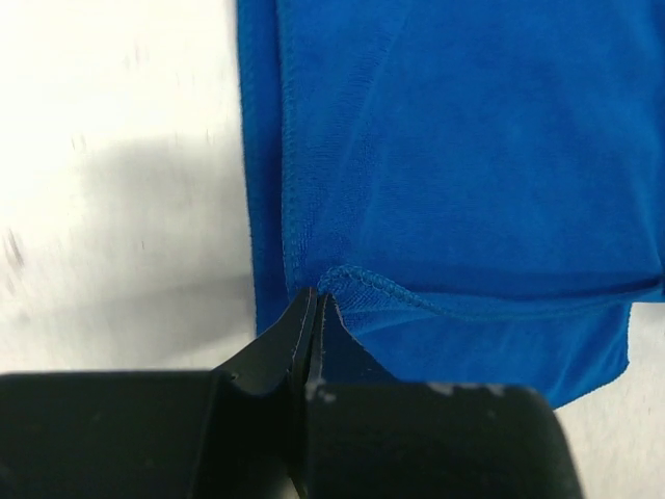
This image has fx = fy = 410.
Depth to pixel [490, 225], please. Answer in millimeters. Pixel [490, 225] is at a depth of 227 millimeters.
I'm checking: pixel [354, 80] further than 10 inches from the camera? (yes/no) No.
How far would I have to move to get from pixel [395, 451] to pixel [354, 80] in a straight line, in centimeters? Taking depth into account, pixel [395, 451] and pixel [354, 80] are 17.6 centimeters apart.
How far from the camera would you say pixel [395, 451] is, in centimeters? The camera is separated from pixel [395, 451] by 2.9 centimeters.
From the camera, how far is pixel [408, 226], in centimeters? The distance from the camera to pixel [408, 226] is 20.4 centimeters.
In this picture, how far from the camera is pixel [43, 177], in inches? Along the camera's viewing axis, pixel [43, 177] is 5.6 inches out.
